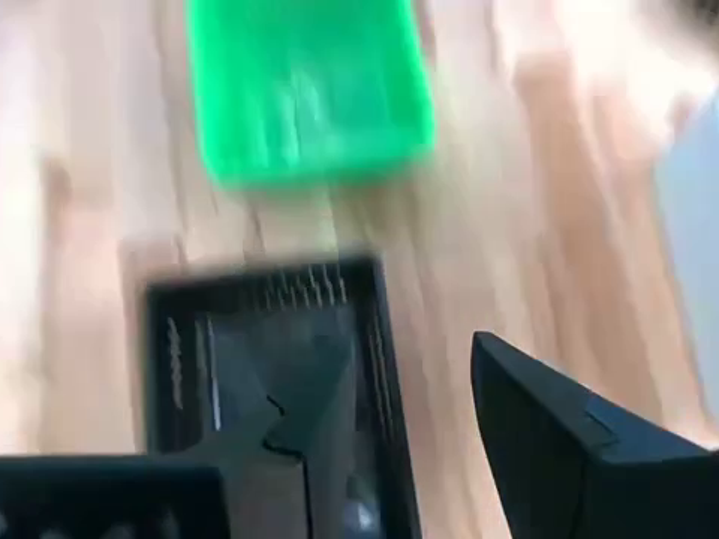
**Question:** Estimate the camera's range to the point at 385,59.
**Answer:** 29.9 centimetres

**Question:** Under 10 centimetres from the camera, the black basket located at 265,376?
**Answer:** No

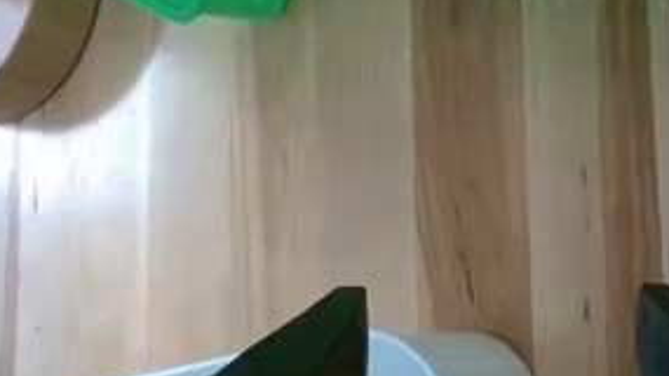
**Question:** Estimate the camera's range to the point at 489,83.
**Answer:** 27.2 centimetres

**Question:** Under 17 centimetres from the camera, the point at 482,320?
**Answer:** No

